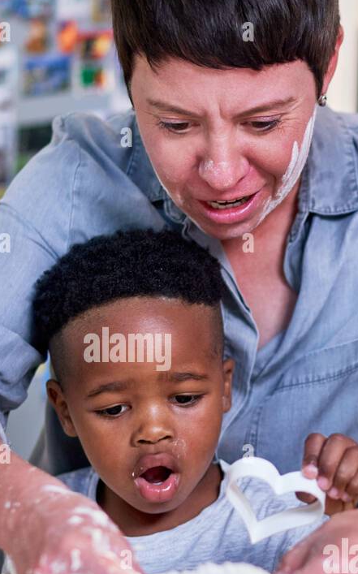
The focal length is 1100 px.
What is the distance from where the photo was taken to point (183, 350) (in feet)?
4.26

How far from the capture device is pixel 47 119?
8.66ft

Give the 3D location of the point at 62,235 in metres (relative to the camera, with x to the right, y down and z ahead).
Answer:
(-0.14, -0.06, 1.37)

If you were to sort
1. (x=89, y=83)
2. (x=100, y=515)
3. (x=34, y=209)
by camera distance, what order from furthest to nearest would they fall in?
(x=89, y=83)
(x=34, y=209)
(x=100, y=515)

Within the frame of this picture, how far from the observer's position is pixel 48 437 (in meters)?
1.51

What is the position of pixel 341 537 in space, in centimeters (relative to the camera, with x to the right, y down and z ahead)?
(12, 18, 80)

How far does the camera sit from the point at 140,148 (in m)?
1.41

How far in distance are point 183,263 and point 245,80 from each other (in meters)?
0.31

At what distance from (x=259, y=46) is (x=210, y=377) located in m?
0.41

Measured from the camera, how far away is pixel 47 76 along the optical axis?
267 centimetres

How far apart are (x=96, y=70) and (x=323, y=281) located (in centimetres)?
142

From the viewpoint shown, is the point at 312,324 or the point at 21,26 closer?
the point at 312,324

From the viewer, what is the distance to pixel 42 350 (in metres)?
1.36

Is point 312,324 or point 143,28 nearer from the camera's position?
point 143,28

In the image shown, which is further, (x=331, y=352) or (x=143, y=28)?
(x=331, y=352)

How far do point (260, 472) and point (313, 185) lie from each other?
0.44 meters

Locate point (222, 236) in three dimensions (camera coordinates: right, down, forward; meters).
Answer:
(0.05, -0.06, 1.26)

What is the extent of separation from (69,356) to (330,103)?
118 cm

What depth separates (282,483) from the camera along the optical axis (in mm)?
1044

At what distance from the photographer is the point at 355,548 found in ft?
2.60

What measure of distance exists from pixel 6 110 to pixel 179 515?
154 cm

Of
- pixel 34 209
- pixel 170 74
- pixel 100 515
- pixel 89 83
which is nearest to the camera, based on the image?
pixel 100 515

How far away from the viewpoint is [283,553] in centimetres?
130
